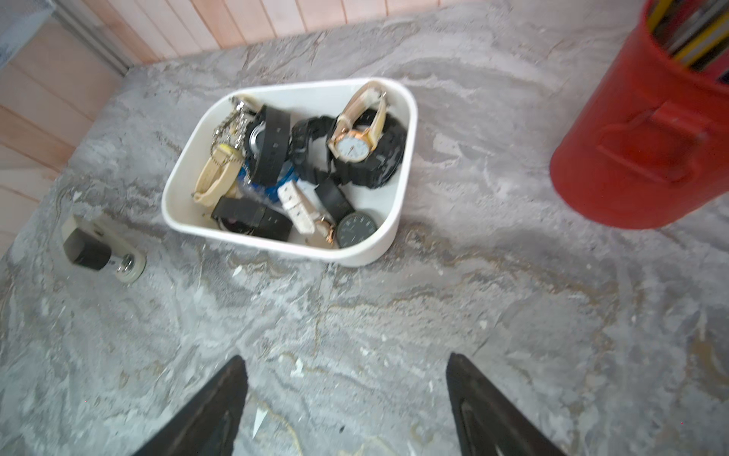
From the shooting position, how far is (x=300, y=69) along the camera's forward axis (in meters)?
0.402

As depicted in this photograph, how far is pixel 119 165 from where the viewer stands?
17.65 inches

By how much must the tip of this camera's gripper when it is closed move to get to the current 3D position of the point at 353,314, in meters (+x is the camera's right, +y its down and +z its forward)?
(0.003, 0.024, 0.134)

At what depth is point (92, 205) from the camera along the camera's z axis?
426mm

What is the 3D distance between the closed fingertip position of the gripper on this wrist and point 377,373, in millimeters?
128

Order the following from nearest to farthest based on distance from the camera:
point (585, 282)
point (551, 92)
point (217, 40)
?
point (585, 282) < point (551, 92) < point (217, 40)

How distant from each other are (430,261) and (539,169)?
124 millimetres

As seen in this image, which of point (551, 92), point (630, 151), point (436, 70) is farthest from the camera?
point (436, 70)

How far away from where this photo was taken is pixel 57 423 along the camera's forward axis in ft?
0.910

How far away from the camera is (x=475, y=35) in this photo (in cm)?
31.5

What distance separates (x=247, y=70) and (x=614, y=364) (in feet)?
1.859

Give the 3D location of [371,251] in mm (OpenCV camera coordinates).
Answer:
(16, 19, 194)

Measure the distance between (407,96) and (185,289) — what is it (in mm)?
306

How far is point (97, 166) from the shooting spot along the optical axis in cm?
47.0

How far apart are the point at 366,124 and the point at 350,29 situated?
242 mm

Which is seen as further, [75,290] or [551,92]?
[75,290]

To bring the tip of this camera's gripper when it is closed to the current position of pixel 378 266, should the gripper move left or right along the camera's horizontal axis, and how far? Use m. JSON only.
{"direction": "right", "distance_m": 0.026}

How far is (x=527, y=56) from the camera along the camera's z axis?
0.279m

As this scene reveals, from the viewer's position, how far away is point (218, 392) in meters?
0.076

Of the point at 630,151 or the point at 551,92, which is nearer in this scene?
the point at 630,151

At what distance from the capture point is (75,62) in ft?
1.689

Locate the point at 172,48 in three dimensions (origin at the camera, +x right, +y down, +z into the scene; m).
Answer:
(-0.368, -0.343, 0.530)

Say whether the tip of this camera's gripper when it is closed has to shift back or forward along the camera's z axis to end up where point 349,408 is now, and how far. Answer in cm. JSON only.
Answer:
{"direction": "forward", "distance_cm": 10.7}

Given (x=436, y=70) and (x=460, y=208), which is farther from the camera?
(x=436, y=70)

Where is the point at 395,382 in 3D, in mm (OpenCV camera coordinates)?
(36, 115, 199)

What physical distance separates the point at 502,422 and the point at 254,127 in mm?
285

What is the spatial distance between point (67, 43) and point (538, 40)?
810 mm
